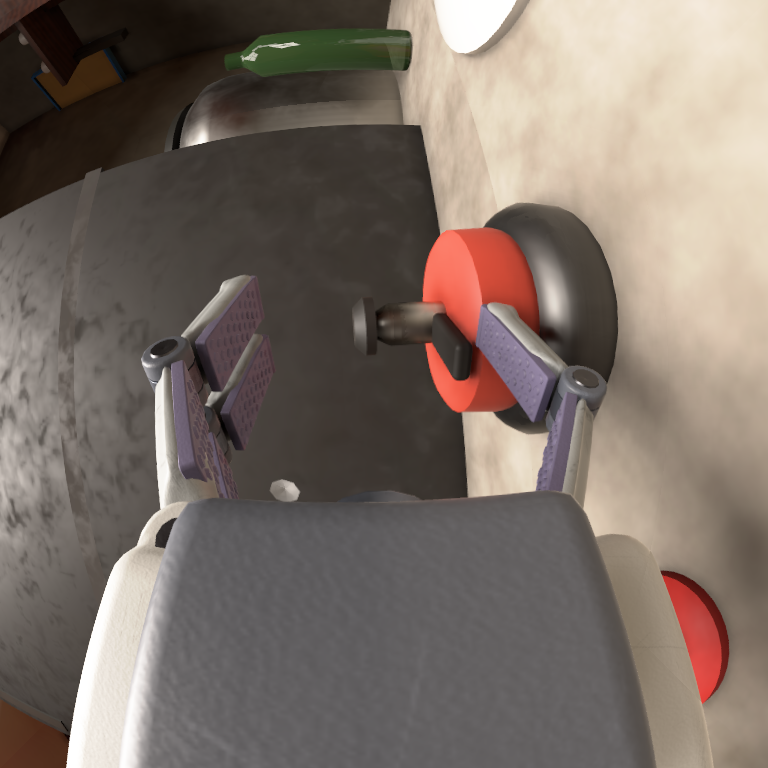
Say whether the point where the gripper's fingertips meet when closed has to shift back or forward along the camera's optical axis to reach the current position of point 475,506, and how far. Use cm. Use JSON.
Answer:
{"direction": "back", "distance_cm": 10.9}

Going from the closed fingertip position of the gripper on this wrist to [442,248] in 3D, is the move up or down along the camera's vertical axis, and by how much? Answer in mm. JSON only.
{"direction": "up", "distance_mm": 50}

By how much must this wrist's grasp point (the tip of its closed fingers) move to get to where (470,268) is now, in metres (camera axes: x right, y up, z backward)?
(0.039, 0.031, -0.013)

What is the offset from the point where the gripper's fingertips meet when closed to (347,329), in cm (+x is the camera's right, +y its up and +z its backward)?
(-3.4, 3.6, -22.1)

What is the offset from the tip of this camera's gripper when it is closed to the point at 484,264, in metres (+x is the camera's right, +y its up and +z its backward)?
(0.044, 0.032, -0.011)

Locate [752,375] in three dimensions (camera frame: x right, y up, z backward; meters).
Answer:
(0.109, 0.003, -0.067)

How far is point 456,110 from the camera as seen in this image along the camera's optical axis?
0.26 metres

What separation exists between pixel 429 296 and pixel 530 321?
0.08 meters

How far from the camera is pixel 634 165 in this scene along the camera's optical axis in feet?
0.33

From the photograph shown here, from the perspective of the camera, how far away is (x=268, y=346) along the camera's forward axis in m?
0.14

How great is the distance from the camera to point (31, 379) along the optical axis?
306 mm

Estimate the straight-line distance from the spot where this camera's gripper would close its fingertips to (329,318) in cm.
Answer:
23.0

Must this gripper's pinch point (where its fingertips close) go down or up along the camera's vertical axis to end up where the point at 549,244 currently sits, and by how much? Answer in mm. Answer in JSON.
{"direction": "up", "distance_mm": 42}

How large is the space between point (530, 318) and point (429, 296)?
3.06 inches

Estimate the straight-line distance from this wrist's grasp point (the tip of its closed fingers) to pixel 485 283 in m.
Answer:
0.05

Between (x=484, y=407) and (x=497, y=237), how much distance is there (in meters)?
0.08

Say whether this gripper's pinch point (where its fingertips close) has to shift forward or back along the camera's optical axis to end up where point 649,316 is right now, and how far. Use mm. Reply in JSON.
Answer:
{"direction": "back", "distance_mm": 20}

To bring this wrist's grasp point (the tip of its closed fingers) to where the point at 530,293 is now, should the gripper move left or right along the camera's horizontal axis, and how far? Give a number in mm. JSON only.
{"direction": "right", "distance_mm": 64}

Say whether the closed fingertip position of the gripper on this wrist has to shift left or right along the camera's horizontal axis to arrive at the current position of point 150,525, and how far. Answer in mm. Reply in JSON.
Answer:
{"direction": "left", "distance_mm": 34}

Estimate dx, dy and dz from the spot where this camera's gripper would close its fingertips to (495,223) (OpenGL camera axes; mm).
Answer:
(61, 66, -39)
